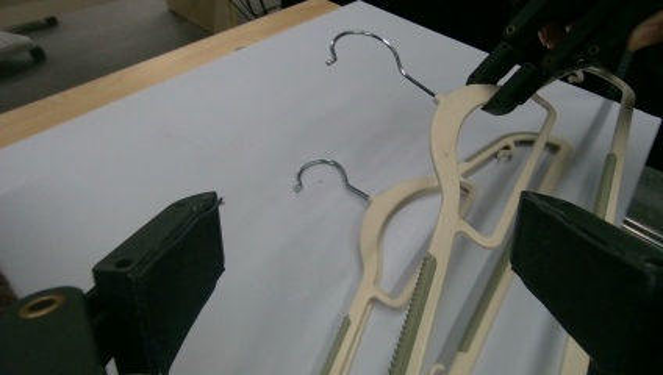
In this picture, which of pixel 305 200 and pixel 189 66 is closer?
pixel 305 200

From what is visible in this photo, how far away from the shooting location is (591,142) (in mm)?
395

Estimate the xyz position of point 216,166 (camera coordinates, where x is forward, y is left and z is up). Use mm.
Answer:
(337, 115, 21)

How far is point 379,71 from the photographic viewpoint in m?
0.471

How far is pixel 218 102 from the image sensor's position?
40.5 centimetres

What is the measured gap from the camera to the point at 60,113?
40.4cm

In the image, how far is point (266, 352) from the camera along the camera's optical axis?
22.9 cm

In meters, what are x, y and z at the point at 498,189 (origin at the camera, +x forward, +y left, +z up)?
(0.339, -0.166, -0.002)

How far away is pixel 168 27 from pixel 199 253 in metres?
2.042

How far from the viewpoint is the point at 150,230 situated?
7.2cm

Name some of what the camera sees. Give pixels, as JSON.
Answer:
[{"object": "ribbed bar", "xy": [415, 311]}]

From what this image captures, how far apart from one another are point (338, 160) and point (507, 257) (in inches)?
7.09

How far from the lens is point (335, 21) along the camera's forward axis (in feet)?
1.847

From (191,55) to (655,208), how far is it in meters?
1.559

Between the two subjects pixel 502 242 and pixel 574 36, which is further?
pixel 502 242

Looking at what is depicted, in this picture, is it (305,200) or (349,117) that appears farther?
(349,117)

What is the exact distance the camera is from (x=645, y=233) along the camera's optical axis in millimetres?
1123

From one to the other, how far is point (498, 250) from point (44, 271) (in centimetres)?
36.4
